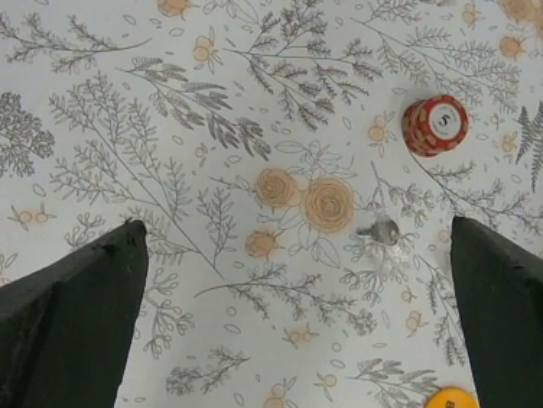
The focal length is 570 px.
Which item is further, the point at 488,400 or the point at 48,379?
the point at 488,400

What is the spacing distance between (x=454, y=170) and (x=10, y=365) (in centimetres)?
39.2

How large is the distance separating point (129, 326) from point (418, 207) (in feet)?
1.038

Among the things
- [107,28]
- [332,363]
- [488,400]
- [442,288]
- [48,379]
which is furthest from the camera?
[442,288]

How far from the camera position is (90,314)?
11.4cm

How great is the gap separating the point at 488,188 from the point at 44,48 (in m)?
0.336

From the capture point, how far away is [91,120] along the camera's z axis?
0.361 meters

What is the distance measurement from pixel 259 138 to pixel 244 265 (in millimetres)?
87

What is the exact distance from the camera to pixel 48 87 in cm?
35.4

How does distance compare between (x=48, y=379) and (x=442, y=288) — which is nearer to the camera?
(x=48, y=379)

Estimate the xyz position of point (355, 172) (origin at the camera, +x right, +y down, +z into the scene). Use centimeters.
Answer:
(6.2, -2.3, 40.8)

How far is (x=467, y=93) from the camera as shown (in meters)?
0.436

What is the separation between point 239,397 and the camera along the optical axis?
37.9cm

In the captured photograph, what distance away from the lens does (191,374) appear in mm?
372

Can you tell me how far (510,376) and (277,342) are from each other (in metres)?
0.289

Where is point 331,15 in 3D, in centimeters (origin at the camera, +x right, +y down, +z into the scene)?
(4.4, -13.9, 40.8)

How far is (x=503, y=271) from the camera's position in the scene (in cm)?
10.9

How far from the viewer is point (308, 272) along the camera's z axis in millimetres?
395

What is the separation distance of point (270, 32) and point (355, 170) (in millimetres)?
116

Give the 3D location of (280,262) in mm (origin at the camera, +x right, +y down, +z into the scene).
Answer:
(7, 39, 390)

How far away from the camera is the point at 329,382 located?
396 mm

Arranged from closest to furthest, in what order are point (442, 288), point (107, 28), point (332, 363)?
point (107, 28), point (332, 363), point (442, 288)
